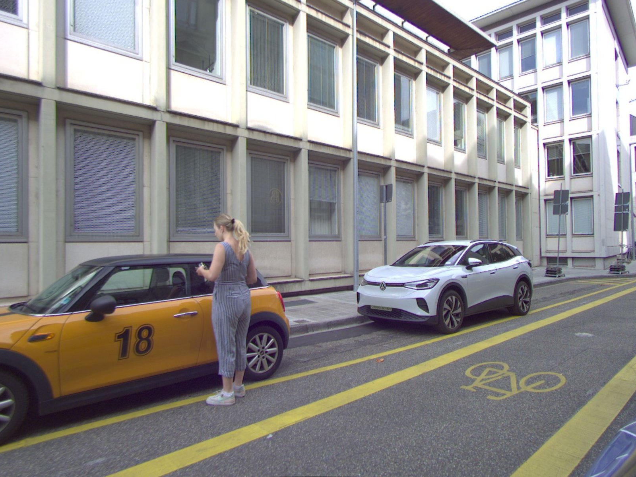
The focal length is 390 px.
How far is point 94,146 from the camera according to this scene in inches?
302

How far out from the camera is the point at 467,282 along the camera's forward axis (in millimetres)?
7128

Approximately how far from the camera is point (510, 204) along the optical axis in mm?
19863

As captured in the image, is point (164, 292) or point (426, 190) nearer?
point (164, 292)

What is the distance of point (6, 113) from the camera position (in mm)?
6787

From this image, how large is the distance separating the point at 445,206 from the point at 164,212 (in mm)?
11426

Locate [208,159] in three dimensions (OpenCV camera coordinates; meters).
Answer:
(-2.73, -1.89, 9.81)

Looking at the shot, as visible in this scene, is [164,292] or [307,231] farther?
[307,231]

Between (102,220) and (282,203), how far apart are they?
15.3ft

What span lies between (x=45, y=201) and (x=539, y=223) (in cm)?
2374

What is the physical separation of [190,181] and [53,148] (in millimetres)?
3013

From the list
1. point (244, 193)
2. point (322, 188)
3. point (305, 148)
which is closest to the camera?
point (244, 193)

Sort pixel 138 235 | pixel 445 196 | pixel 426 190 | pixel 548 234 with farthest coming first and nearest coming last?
pixel 548 234
pixel 445 196
pixel 426 190
pixel 138 235

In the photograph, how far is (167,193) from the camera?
8.63 meters

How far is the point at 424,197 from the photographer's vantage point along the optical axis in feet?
48.1

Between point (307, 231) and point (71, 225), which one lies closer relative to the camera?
point (71, 225)

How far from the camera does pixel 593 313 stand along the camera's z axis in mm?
8381

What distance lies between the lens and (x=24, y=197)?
22.8ft

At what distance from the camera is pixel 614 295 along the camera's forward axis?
36.4ft

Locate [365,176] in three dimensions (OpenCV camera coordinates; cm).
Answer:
(155, -197, 1299)

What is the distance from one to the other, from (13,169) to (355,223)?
8.10m

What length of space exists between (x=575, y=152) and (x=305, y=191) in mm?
23844

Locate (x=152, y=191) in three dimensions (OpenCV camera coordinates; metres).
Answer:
(-3.52, -0.97, 8.34)
